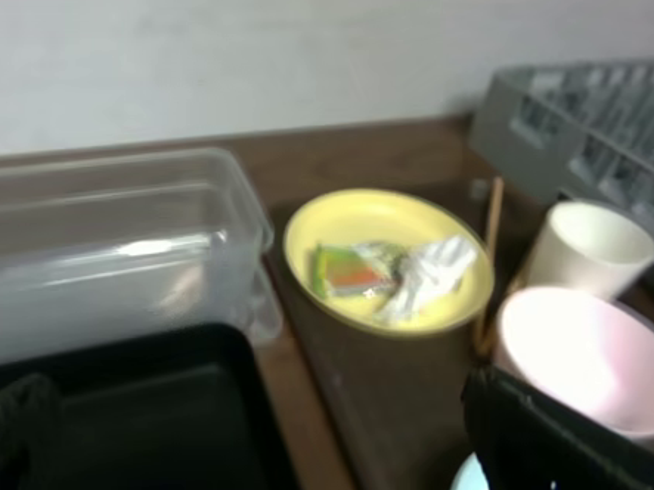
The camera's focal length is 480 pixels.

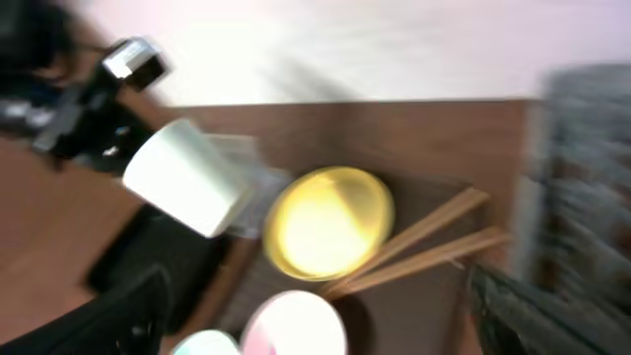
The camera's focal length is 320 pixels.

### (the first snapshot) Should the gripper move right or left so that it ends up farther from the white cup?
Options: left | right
left

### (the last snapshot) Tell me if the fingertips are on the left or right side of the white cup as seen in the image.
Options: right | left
right

